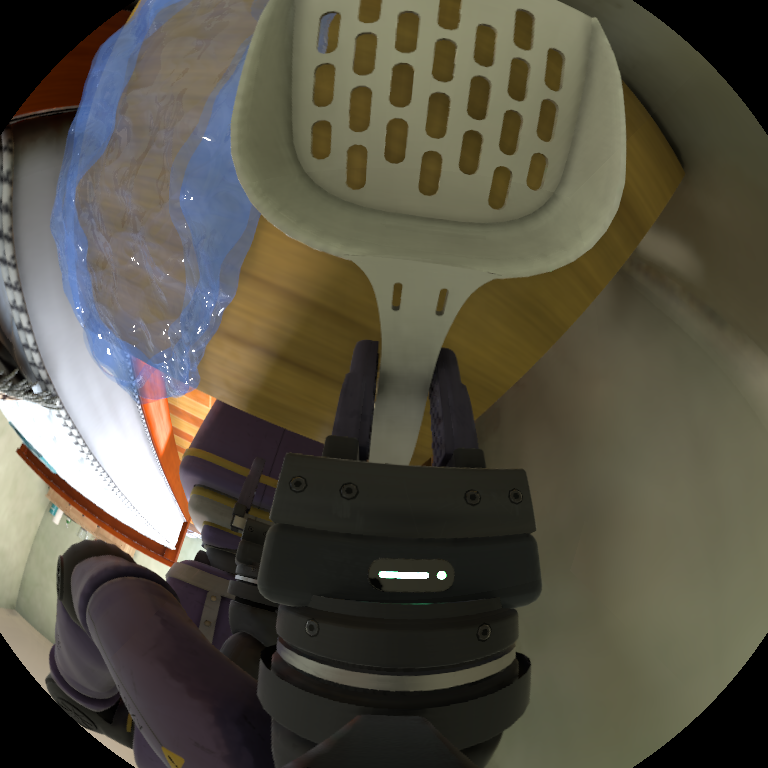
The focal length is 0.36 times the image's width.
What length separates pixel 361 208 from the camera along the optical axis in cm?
8.7

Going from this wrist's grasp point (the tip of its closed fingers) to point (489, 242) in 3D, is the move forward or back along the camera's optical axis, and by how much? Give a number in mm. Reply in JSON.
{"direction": "back", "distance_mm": 44}

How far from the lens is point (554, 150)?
0.06 meters

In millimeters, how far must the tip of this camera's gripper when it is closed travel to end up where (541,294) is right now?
105

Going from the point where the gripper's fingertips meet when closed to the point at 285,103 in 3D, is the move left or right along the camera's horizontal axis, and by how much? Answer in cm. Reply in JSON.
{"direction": "left", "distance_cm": 4.3}

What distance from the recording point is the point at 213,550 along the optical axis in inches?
11.33

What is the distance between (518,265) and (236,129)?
9.8 centimetres

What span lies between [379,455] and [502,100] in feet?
0.61

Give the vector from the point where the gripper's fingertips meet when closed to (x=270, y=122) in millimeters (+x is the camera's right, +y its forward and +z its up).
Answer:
(-47, -74, 73)

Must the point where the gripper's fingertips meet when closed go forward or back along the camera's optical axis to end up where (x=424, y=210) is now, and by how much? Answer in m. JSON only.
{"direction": "back", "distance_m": 0.043}

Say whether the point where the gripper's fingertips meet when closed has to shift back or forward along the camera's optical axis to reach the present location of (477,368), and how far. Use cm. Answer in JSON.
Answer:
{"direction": "forward", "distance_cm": 6.5}

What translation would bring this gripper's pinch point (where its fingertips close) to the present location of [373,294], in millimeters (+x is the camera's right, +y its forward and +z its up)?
(-16, 32, 42)

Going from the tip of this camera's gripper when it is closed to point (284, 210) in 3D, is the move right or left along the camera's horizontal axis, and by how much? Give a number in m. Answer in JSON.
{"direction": "left", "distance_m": 0.041}

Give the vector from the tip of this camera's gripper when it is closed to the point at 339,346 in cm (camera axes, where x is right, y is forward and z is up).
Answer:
(-4.0, 5.8, 1.3)

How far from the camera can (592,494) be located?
294 mm

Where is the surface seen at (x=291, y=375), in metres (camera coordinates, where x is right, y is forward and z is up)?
(-0.072, 0.207, 0.007)

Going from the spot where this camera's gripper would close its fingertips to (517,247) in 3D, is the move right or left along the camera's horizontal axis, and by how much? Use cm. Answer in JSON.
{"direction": "right", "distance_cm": 3.7}

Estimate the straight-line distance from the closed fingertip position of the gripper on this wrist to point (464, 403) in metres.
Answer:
0.04

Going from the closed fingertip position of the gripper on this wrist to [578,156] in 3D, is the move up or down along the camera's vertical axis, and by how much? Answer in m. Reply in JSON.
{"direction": "up", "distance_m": 0.070}

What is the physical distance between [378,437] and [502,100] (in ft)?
0.54
